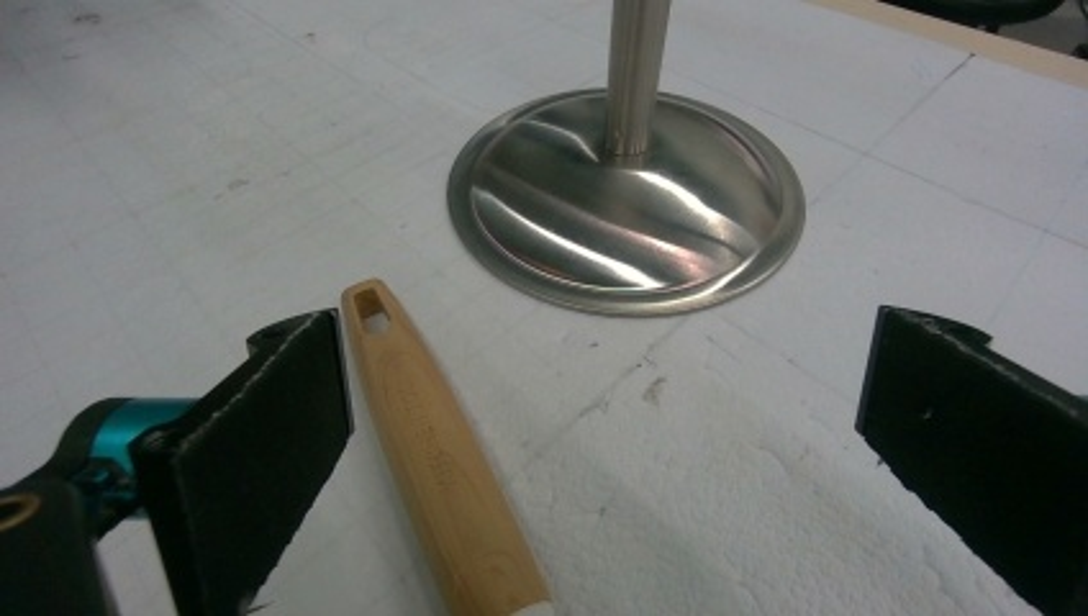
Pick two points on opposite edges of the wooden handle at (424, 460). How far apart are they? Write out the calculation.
True size ≈ 2.1 cm
Edge pixels: (394, 473), (473, 440)
Apparent size = sqrt((473 - 394)^2 + (473 - 440)^2) = 86 px
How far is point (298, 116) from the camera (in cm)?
27.8
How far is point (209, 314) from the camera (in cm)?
19.4
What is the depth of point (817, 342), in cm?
18.4
